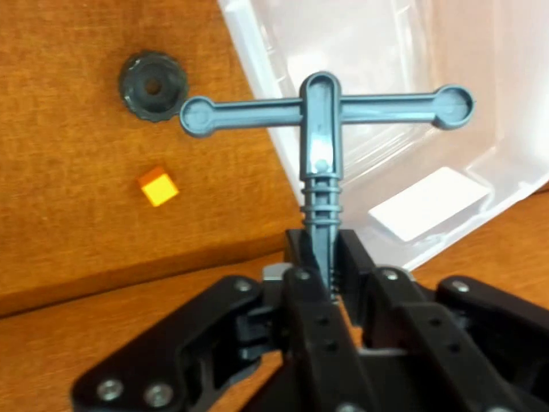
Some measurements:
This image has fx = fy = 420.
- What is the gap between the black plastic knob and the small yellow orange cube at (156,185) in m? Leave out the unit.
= 0.051
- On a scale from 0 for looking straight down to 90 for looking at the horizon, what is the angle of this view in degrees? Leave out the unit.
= 34
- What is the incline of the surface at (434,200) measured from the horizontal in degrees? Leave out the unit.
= 70
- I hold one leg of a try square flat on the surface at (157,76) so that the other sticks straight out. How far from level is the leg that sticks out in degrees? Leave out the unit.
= 78
